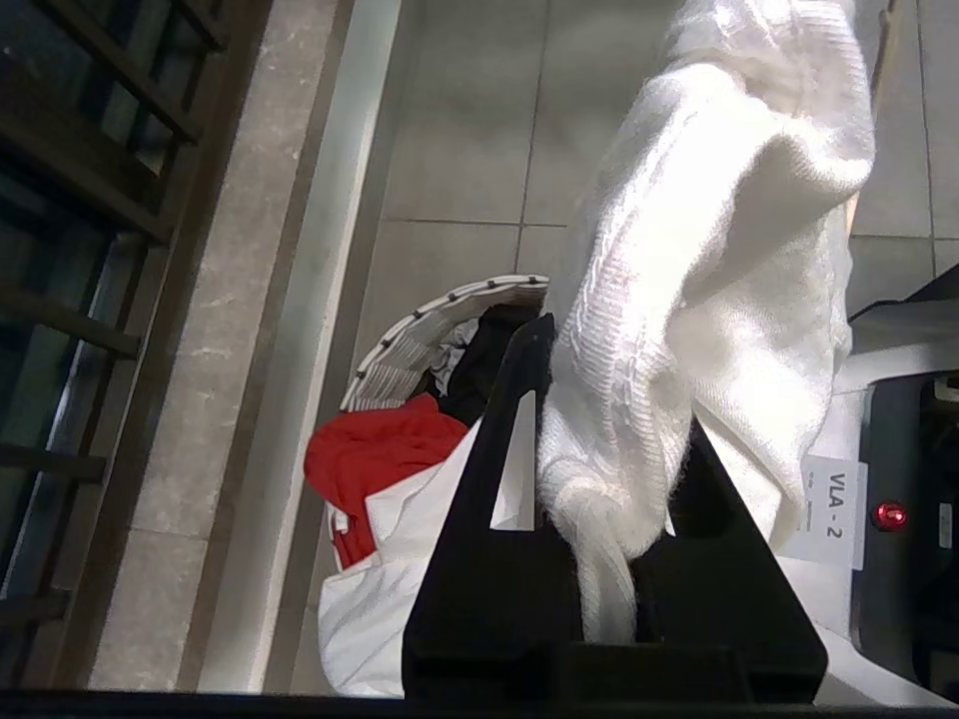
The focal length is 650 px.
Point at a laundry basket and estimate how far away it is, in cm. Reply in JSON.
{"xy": [425, 334], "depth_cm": 65.4}
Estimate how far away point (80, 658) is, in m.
0.621
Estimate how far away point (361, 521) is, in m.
0.563
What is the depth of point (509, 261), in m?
1.009
